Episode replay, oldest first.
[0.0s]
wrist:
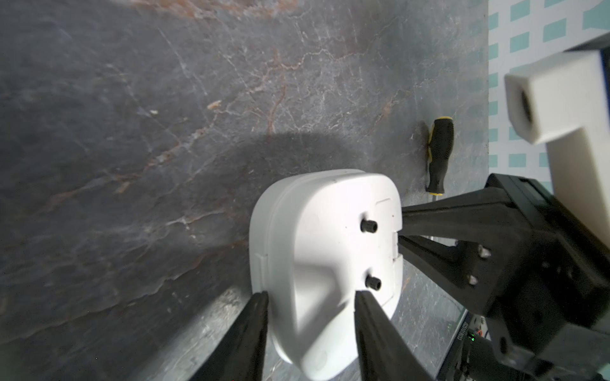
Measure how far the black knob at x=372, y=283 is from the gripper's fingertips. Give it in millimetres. approximately 41 mm
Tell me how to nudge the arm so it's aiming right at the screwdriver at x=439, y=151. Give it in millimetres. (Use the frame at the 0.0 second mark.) right: 145 mm / up: 12 mm
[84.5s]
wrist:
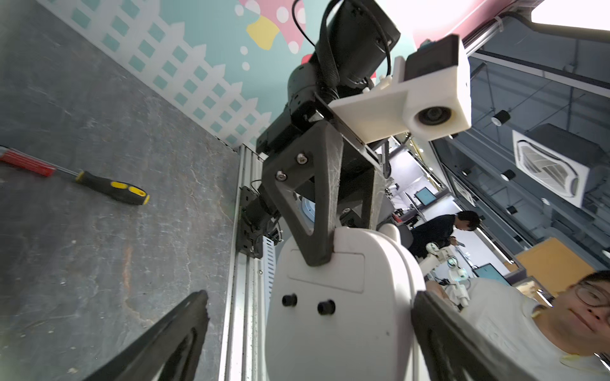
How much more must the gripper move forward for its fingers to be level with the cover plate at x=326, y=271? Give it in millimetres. approximately 23 mm
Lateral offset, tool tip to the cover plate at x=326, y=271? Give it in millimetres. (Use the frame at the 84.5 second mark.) right: 10 mm
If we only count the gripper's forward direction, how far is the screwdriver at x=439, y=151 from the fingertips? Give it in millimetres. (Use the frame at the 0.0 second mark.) approximately 164 mm
